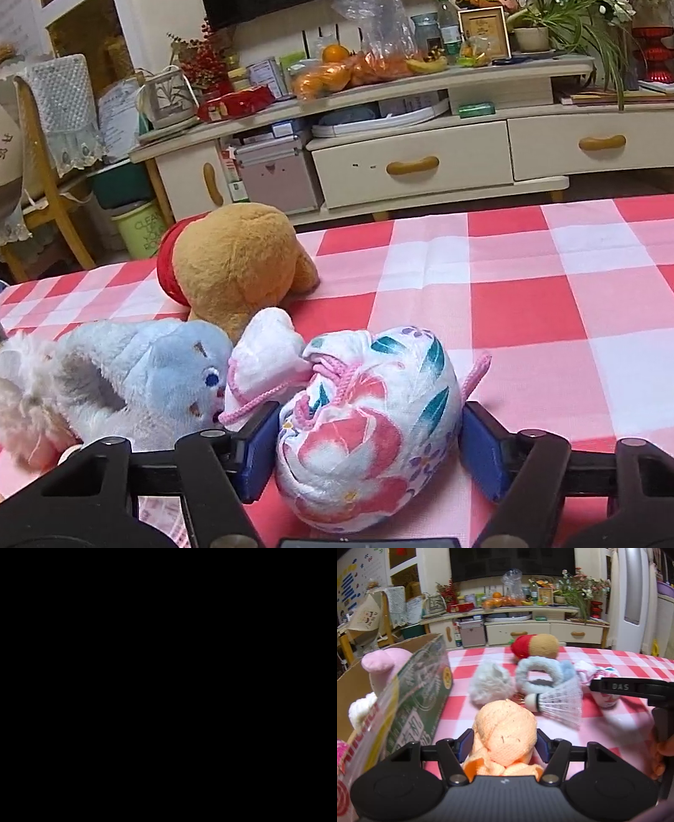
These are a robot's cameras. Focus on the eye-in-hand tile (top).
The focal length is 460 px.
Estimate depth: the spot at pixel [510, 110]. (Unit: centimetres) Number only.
107
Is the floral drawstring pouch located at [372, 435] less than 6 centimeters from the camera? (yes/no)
No.
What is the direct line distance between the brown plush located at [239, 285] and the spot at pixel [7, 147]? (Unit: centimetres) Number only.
145
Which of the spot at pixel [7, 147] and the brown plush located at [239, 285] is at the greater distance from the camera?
spot at pixel [7, 147]
